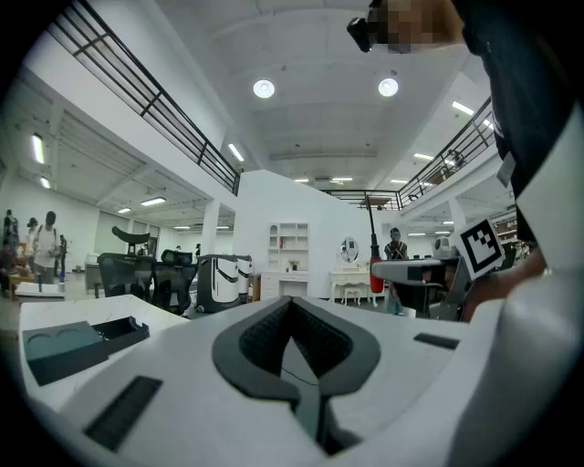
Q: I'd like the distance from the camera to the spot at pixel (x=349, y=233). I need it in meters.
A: Somewhere near 3.159 meters.
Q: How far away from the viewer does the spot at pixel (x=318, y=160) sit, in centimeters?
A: Close to 616.5 centimeters.
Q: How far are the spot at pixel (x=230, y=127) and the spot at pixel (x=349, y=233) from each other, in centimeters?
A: approx 466.7 centimeters
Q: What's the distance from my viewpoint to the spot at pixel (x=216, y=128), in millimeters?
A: That's 3037 millimeters.
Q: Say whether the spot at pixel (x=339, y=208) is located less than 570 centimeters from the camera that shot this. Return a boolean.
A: true
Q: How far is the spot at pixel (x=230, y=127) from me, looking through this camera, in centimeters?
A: 349.6 centimeters.
